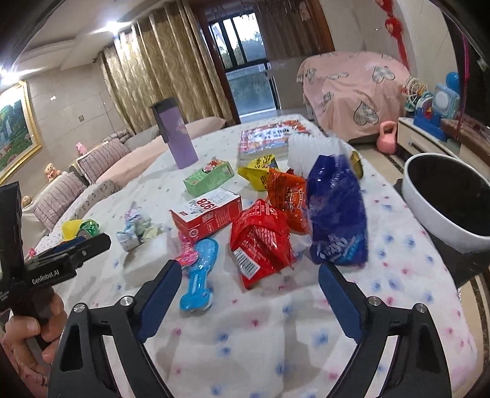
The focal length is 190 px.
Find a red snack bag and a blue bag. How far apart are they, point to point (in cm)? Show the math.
Red snack bag: at (260, 242), depth: about 16.9 cm
Blue bag: at (337, 214), depth: about 12.3 cm
Offset in the image plane: about 5.8 cm
Depth offset = 16.9 - 12.3 = 4.6 cm
Total distance = sqrt(offset in the image plane^2 + depth offset^2) = sqrt(5.8^2 + 4.6^2) = 7.4 cm
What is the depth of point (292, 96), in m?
2.985
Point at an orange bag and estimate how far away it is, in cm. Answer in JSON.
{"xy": [288, 196], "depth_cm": 21.6}
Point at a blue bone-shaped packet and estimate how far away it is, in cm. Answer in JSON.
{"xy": [199, 275], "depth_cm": 18.2}
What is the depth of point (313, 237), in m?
0.148
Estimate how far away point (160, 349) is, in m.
0.128
